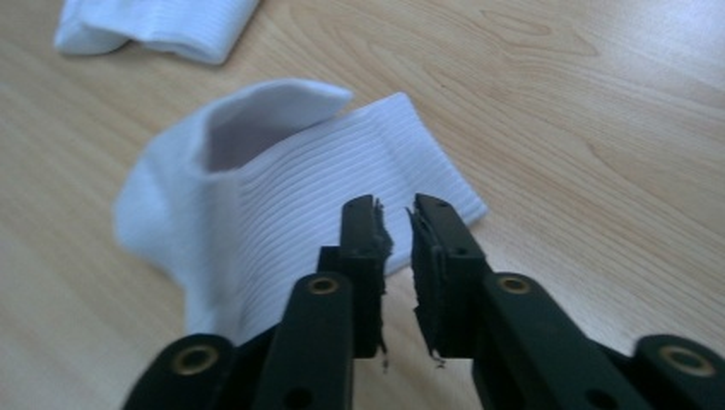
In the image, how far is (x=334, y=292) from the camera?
6.8cm

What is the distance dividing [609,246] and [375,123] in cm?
11.1

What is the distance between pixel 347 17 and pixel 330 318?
18.8 cm

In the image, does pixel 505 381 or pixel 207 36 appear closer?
pixel 505 381

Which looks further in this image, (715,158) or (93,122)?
(93,122)

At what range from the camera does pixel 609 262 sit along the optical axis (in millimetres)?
144

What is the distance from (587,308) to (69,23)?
0.305m

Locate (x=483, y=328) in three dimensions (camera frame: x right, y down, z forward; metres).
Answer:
(0.024, 0.024, 0.072)

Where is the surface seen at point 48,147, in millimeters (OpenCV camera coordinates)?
(-164, -30, 194)

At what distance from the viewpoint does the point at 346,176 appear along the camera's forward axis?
16.9 cm

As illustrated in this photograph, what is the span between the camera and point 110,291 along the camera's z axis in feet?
0.529

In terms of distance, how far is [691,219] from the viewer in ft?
0.482

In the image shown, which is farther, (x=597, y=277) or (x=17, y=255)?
(x=17, y=255)

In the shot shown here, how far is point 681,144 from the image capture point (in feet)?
0.520

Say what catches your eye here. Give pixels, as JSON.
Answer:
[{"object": "white sock", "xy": [282, 197]}]

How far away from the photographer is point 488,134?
0.170 meters

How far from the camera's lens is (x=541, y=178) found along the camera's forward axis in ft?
0.523

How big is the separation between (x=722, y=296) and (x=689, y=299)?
11 millimetres
